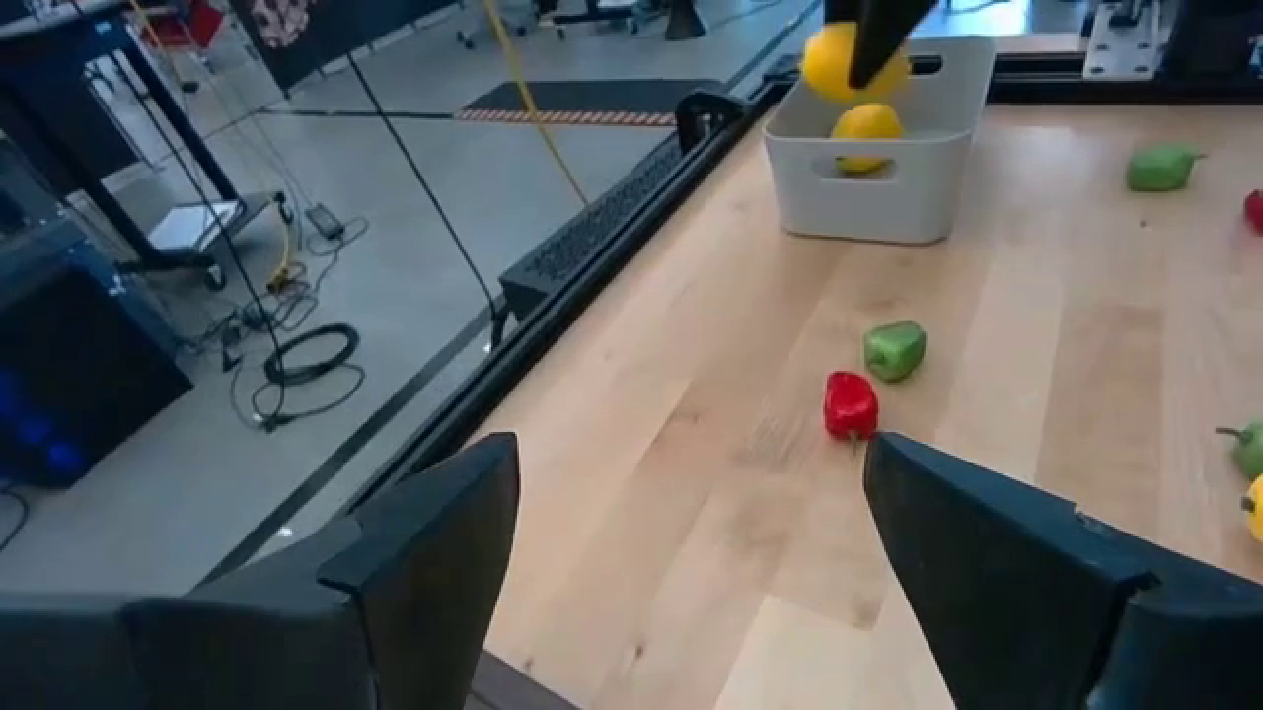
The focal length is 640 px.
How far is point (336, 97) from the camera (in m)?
4.472
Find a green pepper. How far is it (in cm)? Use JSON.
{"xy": [892, 342], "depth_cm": 35.9}
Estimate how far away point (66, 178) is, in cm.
234.2
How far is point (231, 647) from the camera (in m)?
0.043
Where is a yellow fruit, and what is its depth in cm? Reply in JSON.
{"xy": [831, 46], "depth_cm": 41.4}
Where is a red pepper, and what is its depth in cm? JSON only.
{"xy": [849, 391], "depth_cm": 33.9}
